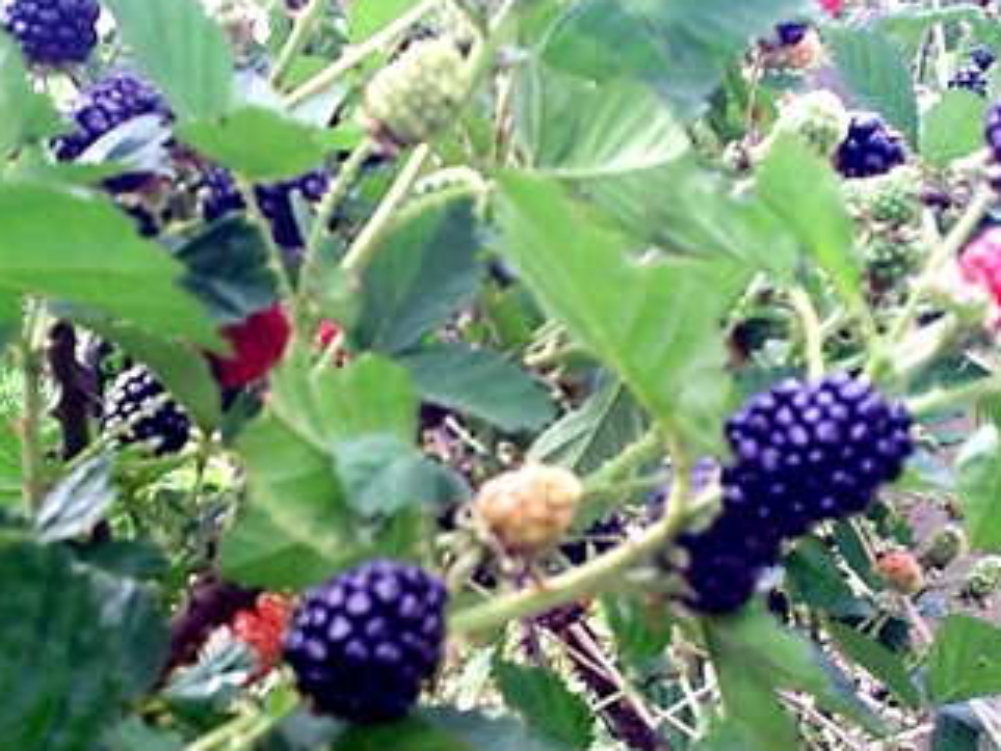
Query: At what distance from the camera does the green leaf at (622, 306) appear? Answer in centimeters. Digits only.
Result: 31.0
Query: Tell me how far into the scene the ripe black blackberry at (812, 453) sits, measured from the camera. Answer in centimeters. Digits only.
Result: 33.4
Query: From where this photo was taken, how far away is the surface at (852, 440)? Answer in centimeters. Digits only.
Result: 33.6
